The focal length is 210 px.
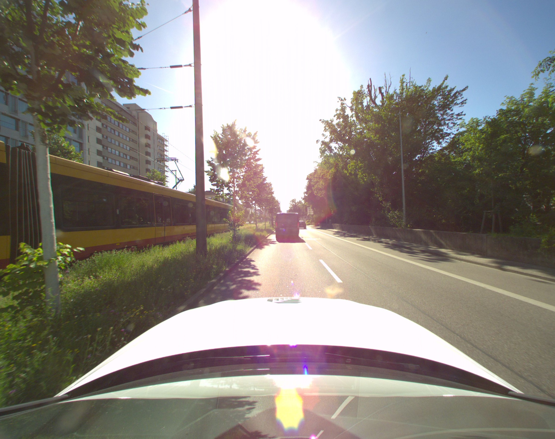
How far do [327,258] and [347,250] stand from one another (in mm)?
2646

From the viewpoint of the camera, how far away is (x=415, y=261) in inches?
294

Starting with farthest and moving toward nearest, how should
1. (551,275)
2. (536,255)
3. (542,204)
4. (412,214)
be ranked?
(412,214), (542,204), (536,255), (551,275)

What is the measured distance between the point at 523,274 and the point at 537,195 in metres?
3.88

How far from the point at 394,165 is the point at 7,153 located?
18.3 m

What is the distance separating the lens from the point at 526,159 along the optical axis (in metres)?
33.3

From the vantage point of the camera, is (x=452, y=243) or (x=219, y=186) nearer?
(x=452, y=243)

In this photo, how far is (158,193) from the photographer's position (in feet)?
34.2

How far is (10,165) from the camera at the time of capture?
4833 millimetres

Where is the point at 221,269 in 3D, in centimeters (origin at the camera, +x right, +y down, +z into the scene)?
(-175, 146, 602)

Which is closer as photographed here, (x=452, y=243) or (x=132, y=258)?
(x=132, y=258)

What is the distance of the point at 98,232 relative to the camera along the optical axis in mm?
6887

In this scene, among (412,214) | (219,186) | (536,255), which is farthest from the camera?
(412,214)

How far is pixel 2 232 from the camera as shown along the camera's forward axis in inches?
181

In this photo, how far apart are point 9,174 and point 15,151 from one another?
0.60 metres

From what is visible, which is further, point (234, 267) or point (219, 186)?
point (219, 186)

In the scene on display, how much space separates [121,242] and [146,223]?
155 cm

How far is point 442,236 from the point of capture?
31.9 ft

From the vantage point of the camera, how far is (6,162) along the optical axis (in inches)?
189

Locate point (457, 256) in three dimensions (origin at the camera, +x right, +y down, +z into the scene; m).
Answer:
(6.67, 1.41, 7.86)

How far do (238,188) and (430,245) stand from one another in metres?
11.0

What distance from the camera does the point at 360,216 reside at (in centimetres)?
2298

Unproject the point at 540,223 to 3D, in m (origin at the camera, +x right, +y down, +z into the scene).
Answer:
(9.83, 0.21, 7.87)
